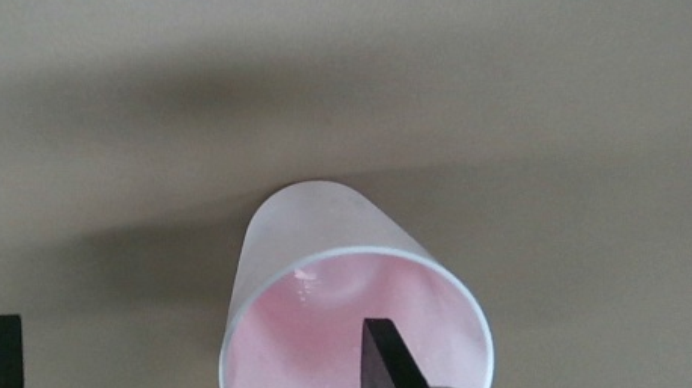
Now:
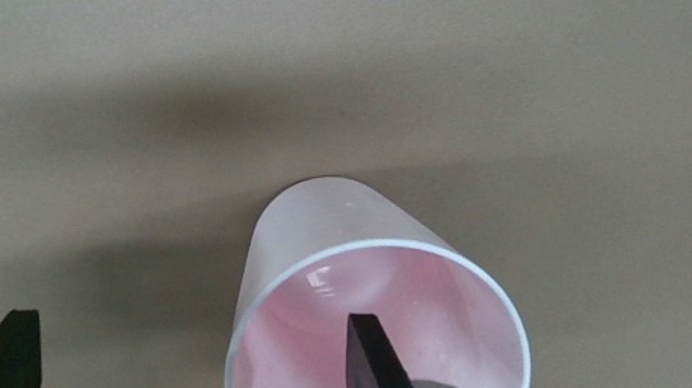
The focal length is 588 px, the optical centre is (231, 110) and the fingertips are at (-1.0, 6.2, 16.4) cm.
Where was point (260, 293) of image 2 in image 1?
[252, 293]
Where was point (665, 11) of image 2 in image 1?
[648, 8]
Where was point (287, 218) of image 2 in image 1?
[279, 221]
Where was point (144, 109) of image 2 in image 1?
[141, 96]
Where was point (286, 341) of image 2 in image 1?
[277, 333]
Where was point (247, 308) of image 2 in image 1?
[240, 306]
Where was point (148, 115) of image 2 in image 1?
[145, 103]
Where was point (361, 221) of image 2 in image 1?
[348, 227]
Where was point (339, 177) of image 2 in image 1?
[328, 181]
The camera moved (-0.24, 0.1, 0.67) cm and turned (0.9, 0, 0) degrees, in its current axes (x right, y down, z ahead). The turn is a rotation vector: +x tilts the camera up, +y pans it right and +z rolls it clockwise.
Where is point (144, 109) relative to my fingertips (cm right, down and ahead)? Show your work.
Same point in image 1: (141, 96)
Lens distortion: small
Without the rotation = (141, 96) rotated by (-0.9, 0, 0) degrees = (141, 105)
Shift in y = 105 - 109 = -4 px, too small to triangulate
Depth by eye ~ 21.1 cm
Right of the camera = (x - centre x) * depth / focal length = (144 - 231) * 21.1 / 588 = -3.1 cm
Down from the camera = (y - centre y) * depth / focal length = (109 - 110) * 21.1 / 588 = 0.0 cm
Offset = (right, down, depth) - fingertips = (-3.1, 0.0, 21.1) - (-1.0, 6.2, 16.4) = (-2.1, -6.2, 4.7) cm
If I closed now, would that point be between the fingertips? no
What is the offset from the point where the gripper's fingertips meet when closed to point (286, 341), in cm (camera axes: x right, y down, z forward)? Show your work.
Same point in image 1: (277, 333)
Lens distortion: small
Without the rotation = (277, 333) rotated by (-0.9, 0, 0) degrees = (277, 344)
Shift in x = 277 - 286 = -9 px, too small to triangulate
Depth by eye ~ 20.6 cm
Right of the camera = (x - centre x) * depth / focal length = (286 - 231) * 20.6 / 588 = 1.9 cm
Down from the camera = (y - centre y) * depth / focal length = (341 - 110) * 20.6 / 588 = 8.1 cm
Offset = (right, down, depth) - fingertips = (1.9, 8.1, 20.6) - (-1.0, 6.2, 16.4) = (2.9, 1.9, 4.2) cm
If I closed now, would that point be between the fingertips? no
